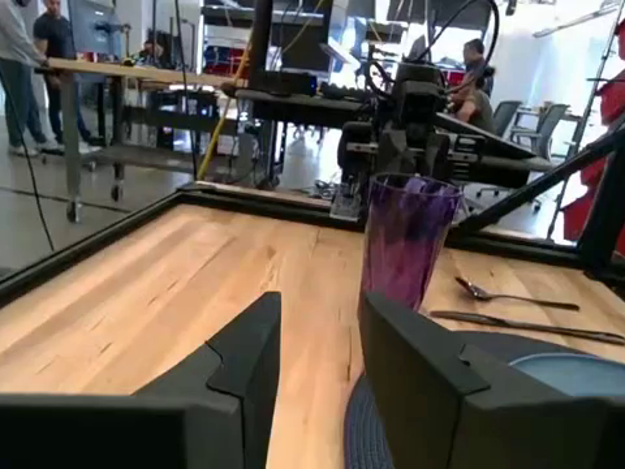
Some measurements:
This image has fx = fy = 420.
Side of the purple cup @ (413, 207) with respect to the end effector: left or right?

Right.

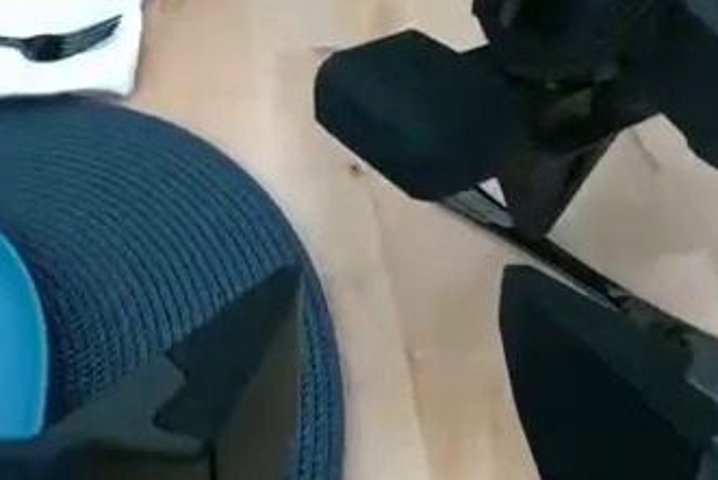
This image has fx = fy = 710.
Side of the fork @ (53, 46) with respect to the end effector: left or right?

Left.

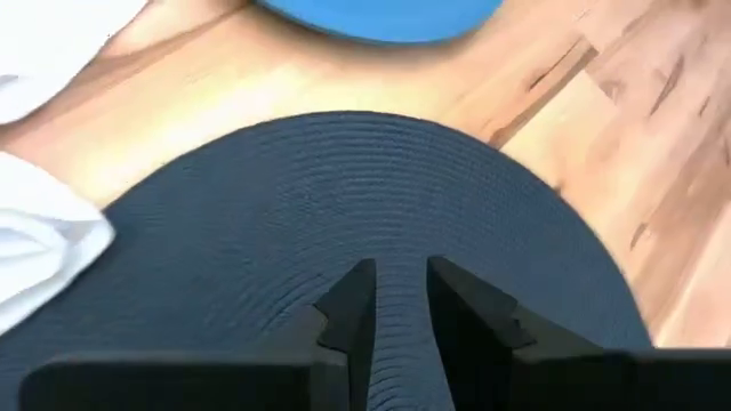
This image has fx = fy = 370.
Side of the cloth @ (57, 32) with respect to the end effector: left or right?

Left.

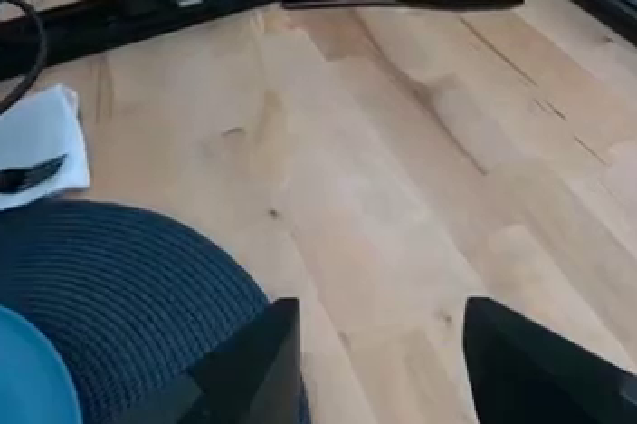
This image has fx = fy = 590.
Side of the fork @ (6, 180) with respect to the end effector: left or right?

Left.

